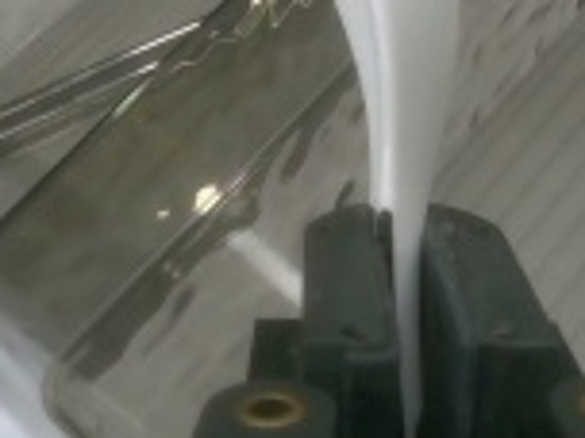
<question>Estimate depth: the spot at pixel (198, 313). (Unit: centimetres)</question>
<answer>Roughly 22.0 cm</answer>
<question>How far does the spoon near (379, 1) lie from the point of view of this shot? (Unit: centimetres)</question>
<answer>Roughly 9.2 cm</answer>
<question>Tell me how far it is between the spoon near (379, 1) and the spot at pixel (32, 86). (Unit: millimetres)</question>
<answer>Roughly 293 mm</answer>
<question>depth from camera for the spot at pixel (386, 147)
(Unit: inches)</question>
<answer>Roughly 3.7 in</answer>
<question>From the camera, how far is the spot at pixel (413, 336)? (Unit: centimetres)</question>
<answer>Roughly 9.3 cm</answer>
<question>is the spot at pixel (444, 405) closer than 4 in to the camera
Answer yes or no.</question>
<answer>Yes</answer>
